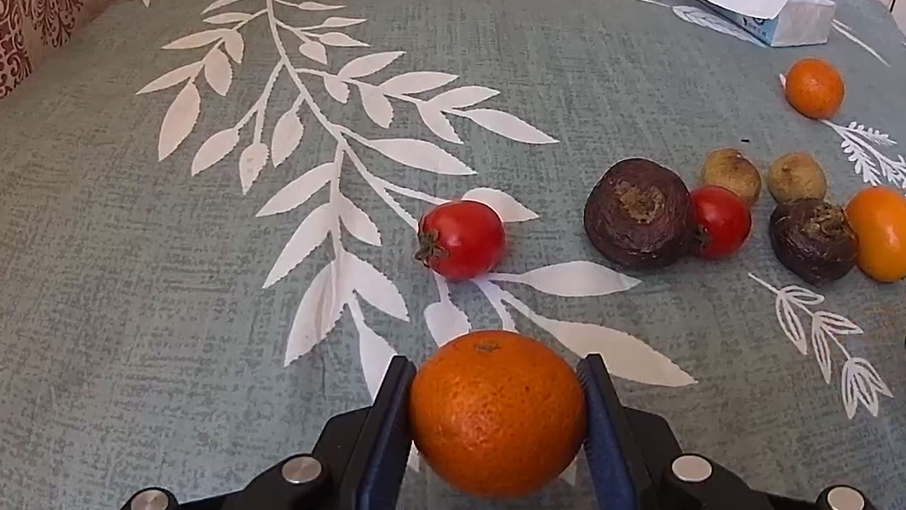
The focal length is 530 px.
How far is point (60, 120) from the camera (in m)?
0.194
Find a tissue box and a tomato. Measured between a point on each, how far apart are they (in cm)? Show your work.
Tissue box: pixel (806, 17), depth ~ 33.4 cm
Tomato: pixel (461, 237), depth ~ 16.3 cm
Gap in the image plane ~ 30.5 cm
Depth gap = 33.4 - 16.3 = 17.1 cm
Straight-line distance = sqrt(gap in the image plane**2 + depth gap**2) = sqrt(30.5**2 + 17.1**2) = 35.0 cm
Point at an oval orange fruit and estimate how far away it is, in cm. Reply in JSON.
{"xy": [499, 409], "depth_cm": 9.7}
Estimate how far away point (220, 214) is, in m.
0.181
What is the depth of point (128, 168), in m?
0.185
